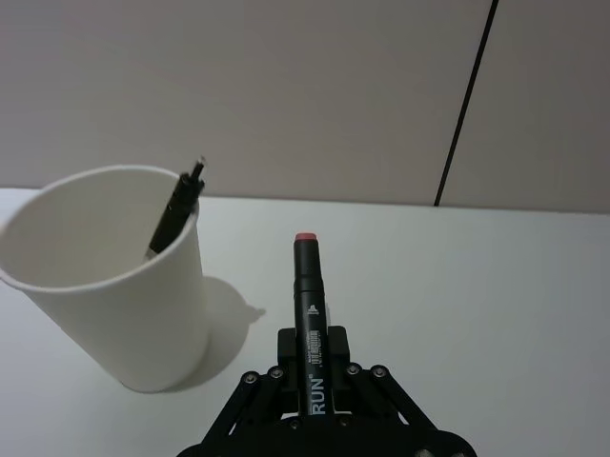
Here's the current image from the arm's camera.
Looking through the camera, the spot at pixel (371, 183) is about 338 millimetres away.
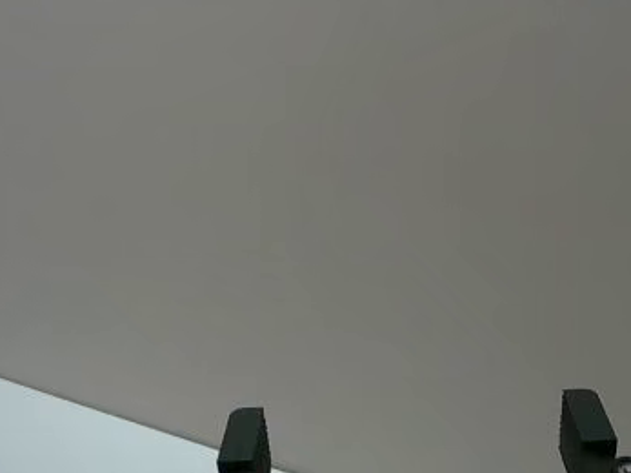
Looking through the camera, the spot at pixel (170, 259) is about 472 millimetres away.
